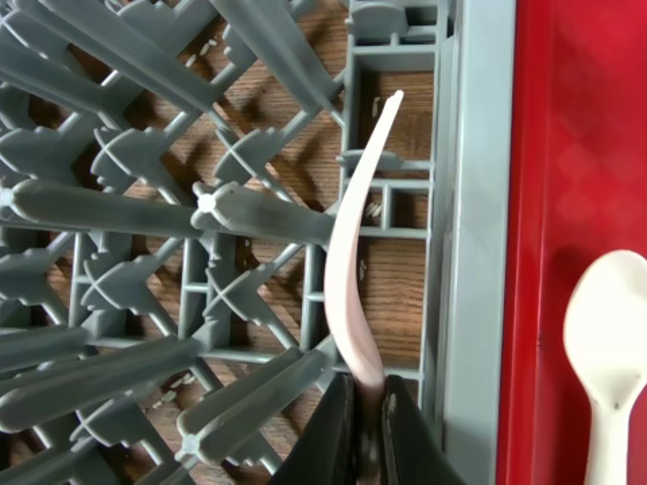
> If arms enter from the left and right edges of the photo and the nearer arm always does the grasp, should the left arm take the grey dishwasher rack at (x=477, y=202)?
no
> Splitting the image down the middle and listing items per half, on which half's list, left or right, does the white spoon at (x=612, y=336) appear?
right
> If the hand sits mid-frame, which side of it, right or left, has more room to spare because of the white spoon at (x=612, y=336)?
left
